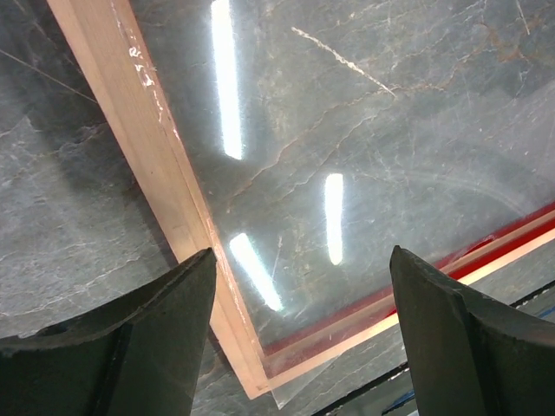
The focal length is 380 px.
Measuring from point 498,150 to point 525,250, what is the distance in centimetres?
11.5

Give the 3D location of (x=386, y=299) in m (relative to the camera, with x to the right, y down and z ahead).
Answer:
(0.083, 0.069, 0.278)

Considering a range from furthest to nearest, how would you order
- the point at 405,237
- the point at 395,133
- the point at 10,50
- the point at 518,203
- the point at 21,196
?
the point at 518,203 → the point at 405,237 → the point at 395,133 → the point at 21,196 → the point at 10,50

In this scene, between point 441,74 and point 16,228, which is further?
point 441,74

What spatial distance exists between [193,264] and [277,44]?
0.092 meters

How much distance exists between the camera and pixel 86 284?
0.180 meters

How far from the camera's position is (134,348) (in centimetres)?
8.0

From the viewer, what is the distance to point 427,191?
237mm

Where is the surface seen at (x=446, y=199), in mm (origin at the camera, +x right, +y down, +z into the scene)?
(116, -6, 250)

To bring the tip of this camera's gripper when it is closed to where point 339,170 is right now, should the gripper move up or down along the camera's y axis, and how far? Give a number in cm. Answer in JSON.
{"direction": "up", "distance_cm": 3.9}

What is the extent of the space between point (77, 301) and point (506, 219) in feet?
1.012

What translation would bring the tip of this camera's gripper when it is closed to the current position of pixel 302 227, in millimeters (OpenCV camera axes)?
(3, -8, 64)

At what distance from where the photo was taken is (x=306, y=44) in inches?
6.12

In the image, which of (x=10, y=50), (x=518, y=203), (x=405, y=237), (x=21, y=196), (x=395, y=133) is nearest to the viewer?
(x=10, y=50)

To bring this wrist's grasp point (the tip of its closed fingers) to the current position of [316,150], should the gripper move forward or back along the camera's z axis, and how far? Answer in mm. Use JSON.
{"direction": "forward", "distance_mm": 38}

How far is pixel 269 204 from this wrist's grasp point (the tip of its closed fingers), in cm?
5.2

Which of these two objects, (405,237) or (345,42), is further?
(405,237)

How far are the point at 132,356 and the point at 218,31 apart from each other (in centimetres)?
11.4

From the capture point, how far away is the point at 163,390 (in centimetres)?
9.5

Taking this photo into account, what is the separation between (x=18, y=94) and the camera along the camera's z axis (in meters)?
0.130

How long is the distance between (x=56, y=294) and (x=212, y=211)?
0.256ft

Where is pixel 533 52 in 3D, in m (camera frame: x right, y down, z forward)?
(0.149, -0.091, 0.206)

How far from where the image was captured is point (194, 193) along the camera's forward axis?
17.3 centimetres

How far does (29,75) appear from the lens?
129mm

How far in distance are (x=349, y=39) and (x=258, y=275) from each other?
13.3 cm

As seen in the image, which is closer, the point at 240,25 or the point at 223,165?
the point at 240,25

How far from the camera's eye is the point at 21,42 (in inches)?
4.84
